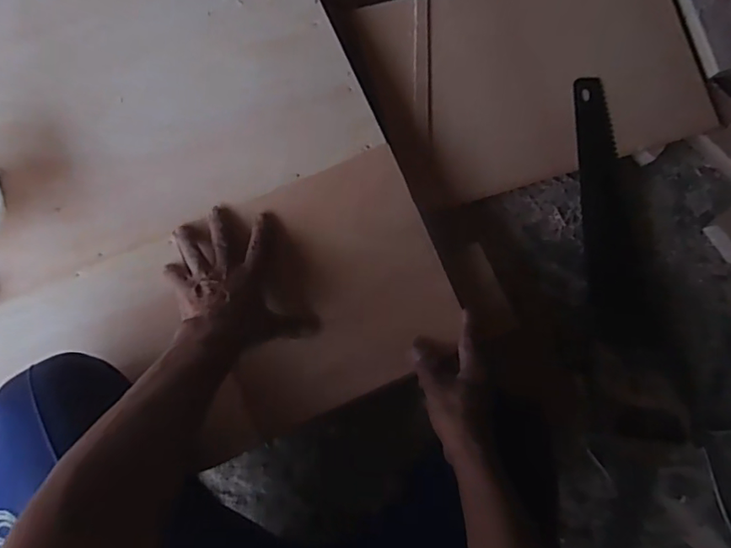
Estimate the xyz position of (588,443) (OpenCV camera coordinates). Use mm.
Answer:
(288, 220, 720)

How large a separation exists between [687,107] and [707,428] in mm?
424

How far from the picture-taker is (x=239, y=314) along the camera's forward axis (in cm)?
52.2

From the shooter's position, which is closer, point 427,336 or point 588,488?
point 427,336

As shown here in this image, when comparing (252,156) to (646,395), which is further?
(646,395)

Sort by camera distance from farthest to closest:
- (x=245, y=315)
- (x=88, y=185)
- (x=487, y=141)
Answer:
1. (x=487, y=141)
2. (x=88, y=185)
3. (x=245, y=315)

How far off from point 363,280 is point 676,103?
0.501 meters

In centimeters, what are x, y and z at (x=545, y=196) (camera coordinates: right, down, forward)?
(24.4, -10.5, 76.2)

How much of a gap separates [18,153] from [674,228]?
0.847m

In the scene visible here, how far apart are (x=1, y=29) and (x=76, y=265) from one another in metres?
0.296

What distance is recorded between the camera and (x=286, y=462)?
0.689 metres

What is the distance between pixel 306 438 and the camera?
0.700 meters

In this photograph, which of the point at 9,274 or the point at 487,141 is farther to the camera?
the point at 487,141

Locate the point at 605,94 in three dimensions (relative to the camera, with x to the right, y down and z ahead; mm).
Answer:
(319, -239, 747)

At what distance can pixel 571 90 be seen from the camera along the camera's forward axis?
0.742 m

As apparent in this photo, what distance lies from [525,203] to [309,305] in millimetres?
346

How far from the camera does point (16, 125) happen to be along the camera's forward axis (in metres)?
0.607

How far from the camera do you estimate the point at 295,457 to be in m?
0.695

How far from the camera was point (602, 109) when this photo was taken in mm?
744

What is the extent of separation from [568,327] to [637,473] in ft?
0.676

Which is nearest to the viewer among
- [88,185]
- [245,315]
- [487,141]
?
[245,315]

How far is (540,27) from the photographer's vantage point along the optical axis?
28.51 inches

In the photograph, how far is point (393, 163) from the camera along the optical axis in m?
0.649
